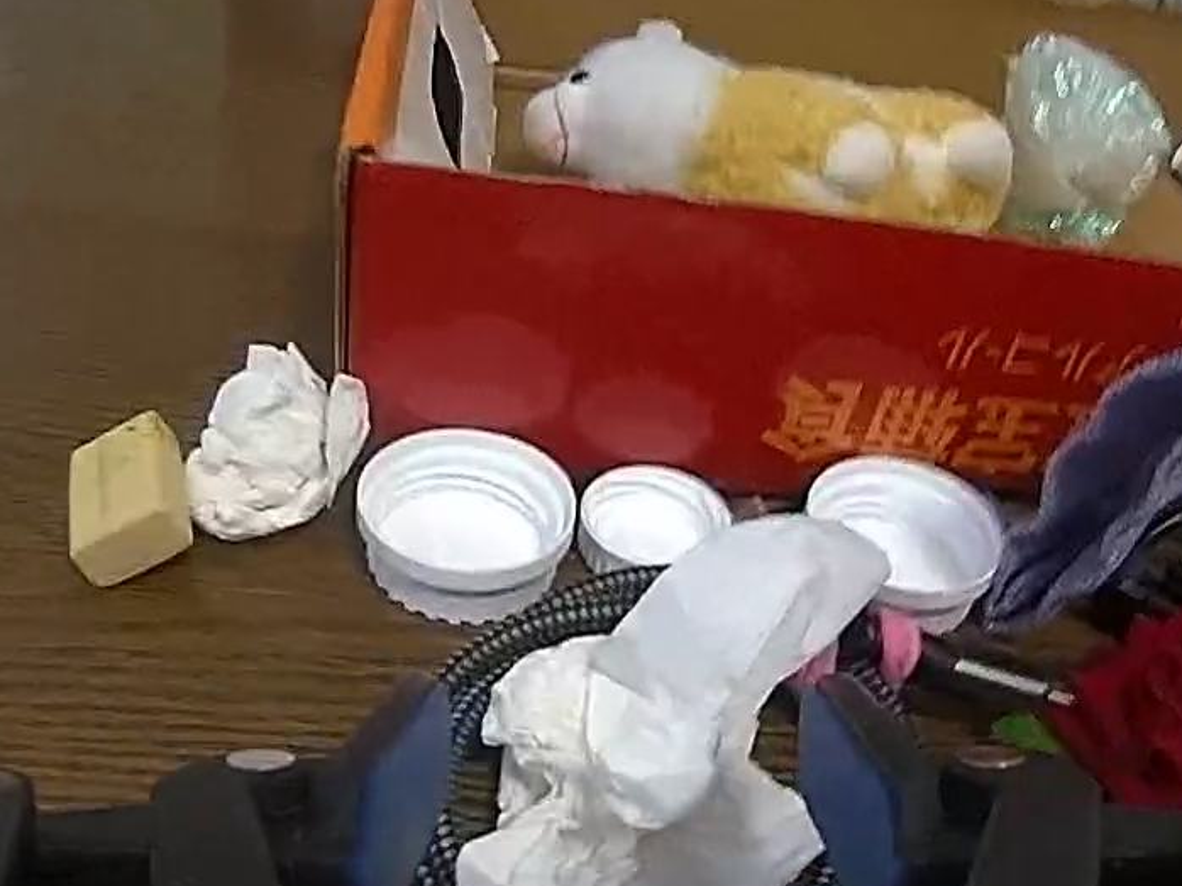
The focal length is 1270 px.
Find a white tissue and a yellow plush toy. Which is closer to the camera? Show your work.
White tissue: at (283, 439), depth: about 23.6 cm
Yellow plush toy: at (651, 110), depth: about 33.1 cm
Comparison: 23.6 < 33.1
Answer: white tissue
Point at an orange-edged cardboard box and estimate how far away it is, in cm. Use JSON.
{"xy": [744, 348], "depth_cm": 24.5}
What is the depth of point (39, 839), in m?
0.089
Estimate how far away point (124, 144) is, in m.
0.374
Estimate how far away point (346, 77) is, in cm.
43.9
